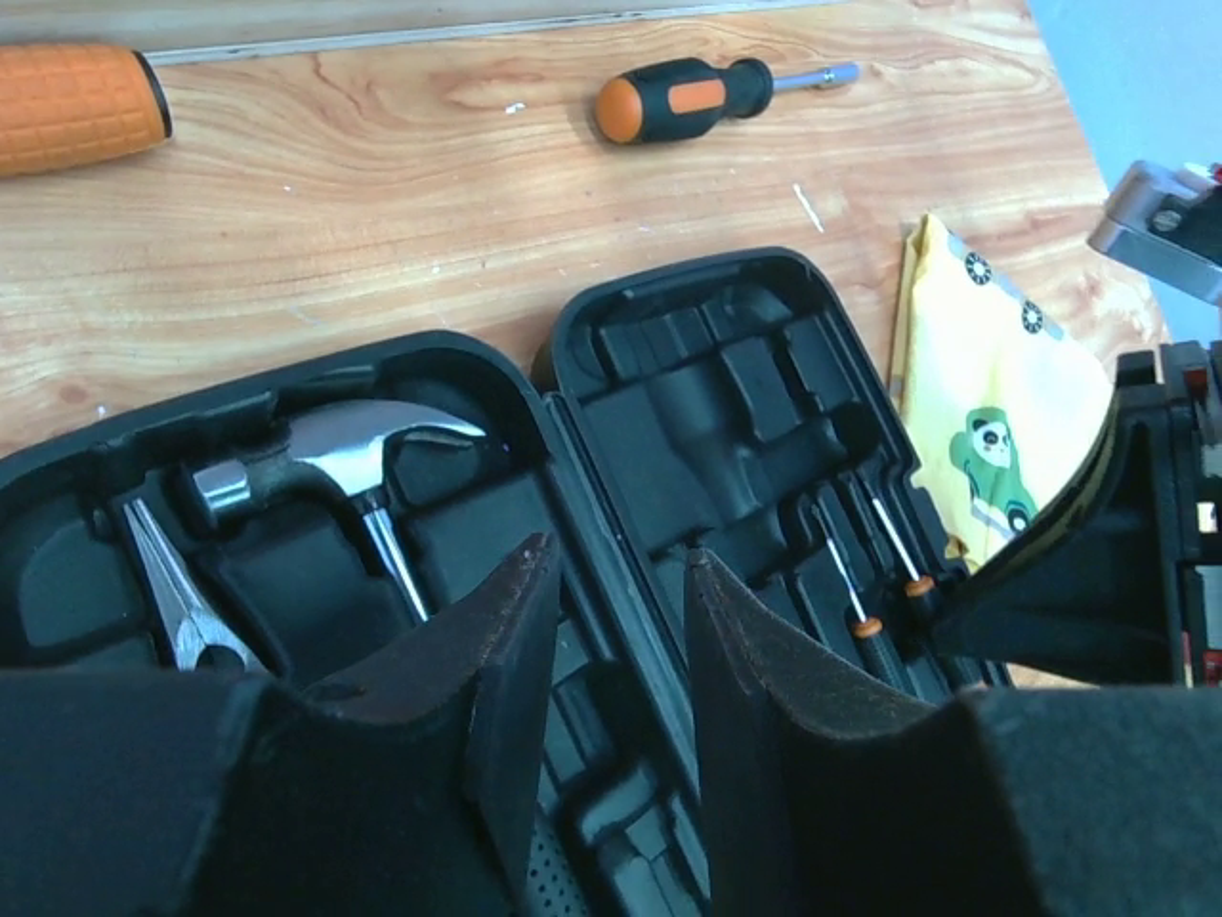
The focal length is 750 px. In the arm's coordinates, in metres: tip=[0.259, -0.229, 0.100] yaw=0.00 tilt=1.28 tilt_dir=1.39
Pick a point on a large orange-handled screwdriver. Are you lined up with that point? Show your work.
Large orange-handled screwdriver: at (79, 104)
Where the gripper would land if lowered straight down: (461, 613)
Offset right in the picture ≈ -0.118 m
Offset up in the picture ≈ 0.104 m
Picture right, in the arm's axes = (cos(yaw), sin(yaw)) = (cos(0.00), sin(0.00)) = (1.000, 0.000)
Picture up, in the arm's axes = (-sin(yaw), cos(yaw)) = (0.000, 1.000)
Move = offset right × picture right + offset up × picture up = -0.118 × (1.000, 0.000) + 0.104 × (0.000, 1.000) = (-0.118, 0.104) m
Goal = tip + move = (0.259, -0.229) + (-0.118, 0.104) = (0.141, -0.125) m
Distance to move = √((-0.118)² + 0.104²) = 0.157 m
Lined up (within 0.02 m)? 0.157 ≥ 0.02, so no
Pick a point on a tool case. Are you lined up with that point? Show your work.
Tool case: at (701, 405)
Where the gripper would land if lowered straight down: (461, 613)
Offset right in the picture ≈ 0.077 m
Offset up in the picture ≈ 0.081 m
Picture right, in the arm's axes = (cos(yaw), sin(yaw)) = (cos(0.00), sin(0.00)) = (1.000, 0.000)
Picture up, in the arm's axes = (-sin(yaw), cos(yaw)) = (0.000, 1.000)
Move = offset right × picture right + offset up × picture up = 0.077 × (1.000, 0.000) + 0.081 × (0.000, 1.000) = (0.077, 0.081) m
Goal = tip + move = (0.259, -0.229) + (0.077, 0.081) = (0.336, -0.148) m
Distance to move = √(0.077² + 0.081²) = 0.112 m
Lined up (within 0.02 m)? 0.112 ≥ 0.02, so no
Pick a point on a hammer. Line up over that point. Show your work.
Hammer: at (333, 447)
Where the gripper would land if lowered straight down: (461, 613)
Offset right in the picture ≈ -0.047 m
Offset up in the picture ≈ 0.033 m
Picture right, in the arm's axes = (cos(yaw), sin(yaw)) = (cos(0.00), sin(0.00)) = (1.000, 0.000)
Picture up, in the arm's axes = (-sin(yaw), cos(yaw)) = (0.000, 1.000)
Move = offset right × picture right + offset up × picture up = -0.047 × (1.000, 0.000) + 0.033 × (0.000, 1.000) = (-0.047, 0.033) m
Goal = tip + move = (0.259, -0.229) + (-0.047, 0.033) = (0.212, -0.196) m
Distance to move = √((-0.047)² + 0.033²) = 0.057 m
Lined up to begin with (within 0.02 m)? 0.057 ≥ 0.02, so no
